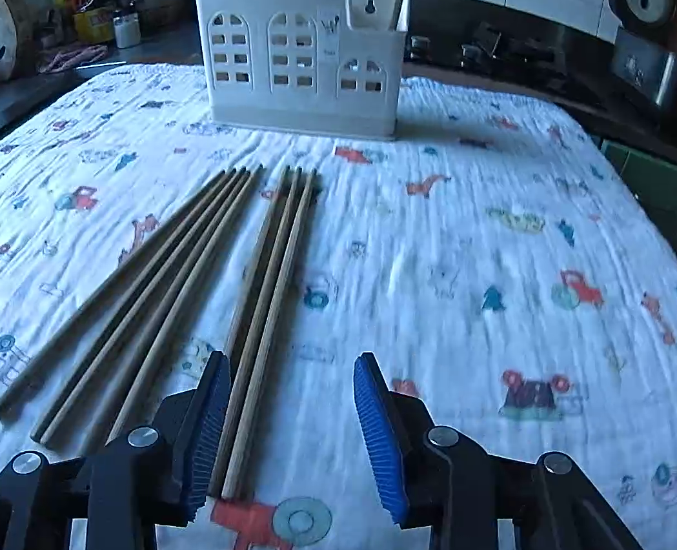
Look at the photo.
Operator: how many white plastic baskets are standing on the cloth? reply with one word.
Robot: one
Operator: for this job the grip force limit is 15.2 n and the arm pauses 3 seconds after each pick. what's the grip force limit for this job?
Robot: the grip force limit is 15.2 n.
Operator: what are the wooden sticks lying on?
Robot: a white cloth with colourful printed pictures
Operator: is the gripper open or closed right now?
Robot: the gripper is open, with a gap between its two blue pads.
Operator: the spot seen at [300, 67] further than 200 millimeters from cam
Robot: yes
